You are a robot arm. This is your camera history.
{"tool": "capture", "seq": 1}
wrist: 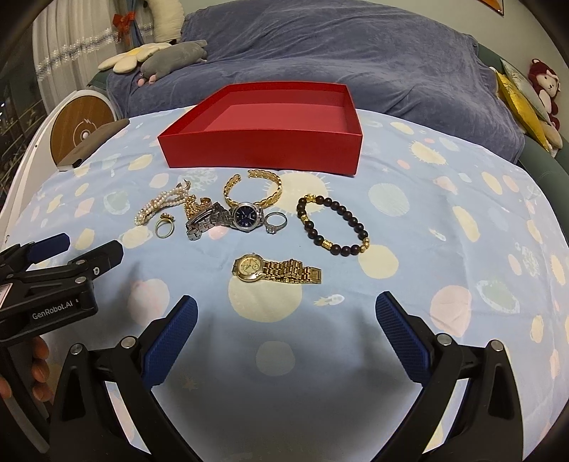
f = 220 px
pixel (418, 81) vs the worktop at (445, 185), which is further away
pixel (418, 81)
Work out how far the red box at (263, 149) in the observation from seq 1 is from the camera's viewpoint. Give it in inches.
8.7
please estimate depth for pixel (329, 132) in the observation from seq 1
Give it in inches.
7.6
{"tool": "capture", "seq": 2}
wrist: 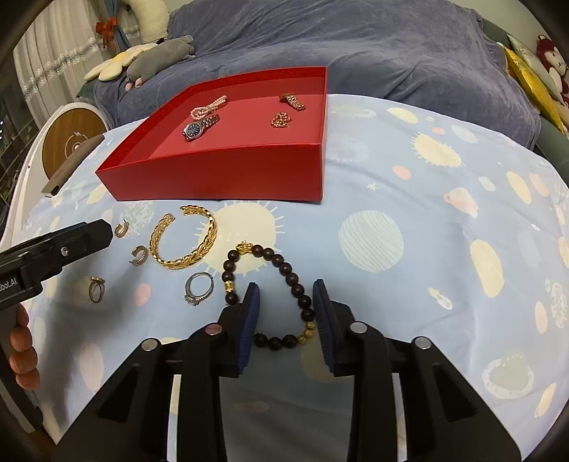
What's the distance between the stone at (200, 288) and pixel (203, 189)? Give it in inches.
3.2
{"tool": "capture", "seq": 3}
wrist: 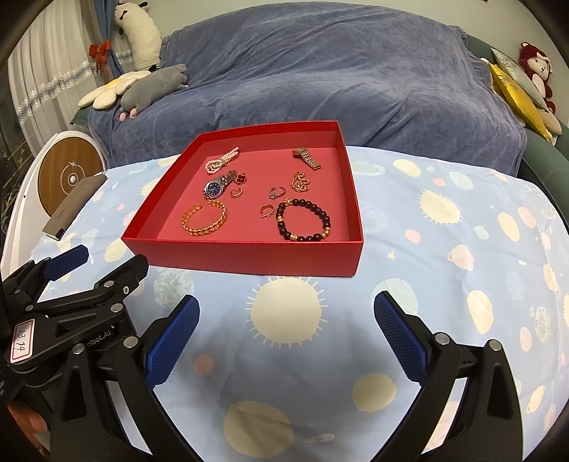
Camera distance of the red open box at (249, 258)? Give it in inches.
7.1
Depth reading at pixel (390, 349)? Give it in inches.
5.6
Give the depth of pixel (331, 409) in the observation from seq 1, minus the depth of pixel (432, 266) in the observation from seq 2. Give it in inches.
-1.0
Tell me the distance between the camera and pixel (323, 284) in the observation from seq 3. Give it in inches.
7.5
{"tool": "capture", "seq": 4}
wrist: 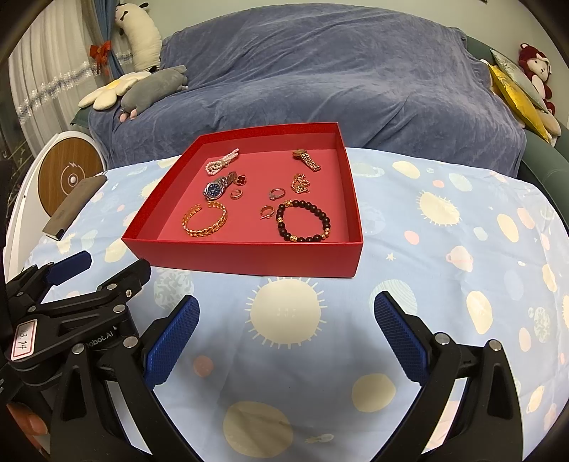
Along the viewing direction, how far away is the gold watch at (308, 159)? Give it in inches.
12.4
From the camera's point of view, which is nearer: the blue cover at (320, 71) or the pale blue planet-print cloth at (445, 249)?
pale blue planet-print cloth
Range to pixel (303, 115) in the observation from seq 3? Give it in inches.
26.8
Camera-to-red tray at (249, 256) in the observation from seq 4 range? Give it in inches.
7.0
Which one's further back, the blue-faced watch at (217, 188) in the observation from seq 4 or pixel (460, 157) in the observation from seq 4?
pixel (460, 157) in the observation from seq 4
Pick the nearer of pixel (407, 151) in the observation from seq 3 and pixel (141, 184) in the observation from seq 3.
pixel (141, 184) in the observation from seq 3
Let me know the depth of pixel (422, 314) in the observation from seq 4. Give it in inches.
6.1
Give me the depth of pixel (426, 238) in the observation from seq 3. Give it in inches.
8.1
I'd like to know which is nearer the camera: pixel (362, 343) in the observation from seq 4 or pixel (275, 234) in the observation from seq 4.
pixel (362, 343) in the observation from seq 4
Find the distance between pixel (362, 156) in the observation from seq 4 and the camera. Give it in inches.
12.7
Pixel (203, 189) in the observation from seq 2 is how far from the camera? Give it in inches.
6.7
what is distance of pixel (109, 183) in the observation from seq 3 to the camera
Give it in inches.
15.2
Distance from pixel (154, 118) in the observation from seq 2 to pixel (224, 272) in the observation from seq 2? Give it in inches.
10.4
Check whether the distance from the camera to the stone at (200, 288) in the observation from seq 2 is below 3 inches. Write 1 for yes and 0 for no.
0
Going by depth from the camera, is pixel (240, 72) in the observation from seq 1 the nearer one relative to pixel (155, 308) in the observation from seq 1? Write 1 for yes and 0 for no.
0
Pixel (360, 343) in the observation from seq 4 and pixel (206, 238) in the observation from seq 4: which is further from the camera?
pixel (206, 238) in the observation from seq 4
